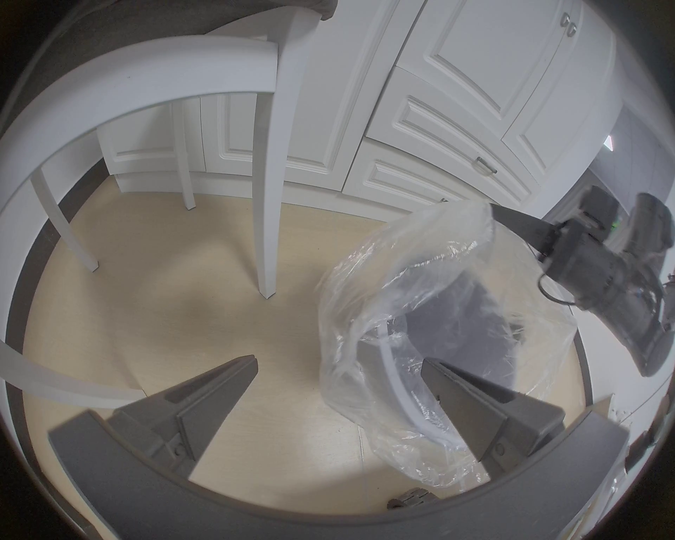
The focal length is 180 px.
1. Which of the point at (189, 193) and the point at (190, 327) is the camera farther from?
point at (189, 193)
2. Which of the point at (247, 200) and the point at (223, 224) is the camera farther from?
point at (247, 200)
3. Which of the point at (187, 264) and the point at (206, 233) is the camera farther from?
point at (206, 233)
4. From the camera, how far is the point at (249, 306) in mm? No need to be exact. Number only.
346
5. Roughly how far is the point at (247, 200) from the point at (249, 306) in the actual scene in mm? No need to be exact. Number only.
347
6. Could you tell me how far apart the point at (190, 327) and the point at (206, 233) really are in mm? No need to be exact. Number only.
245
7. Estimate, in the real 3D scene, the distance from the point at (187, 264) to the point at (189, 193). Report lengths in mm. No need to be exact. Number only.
213
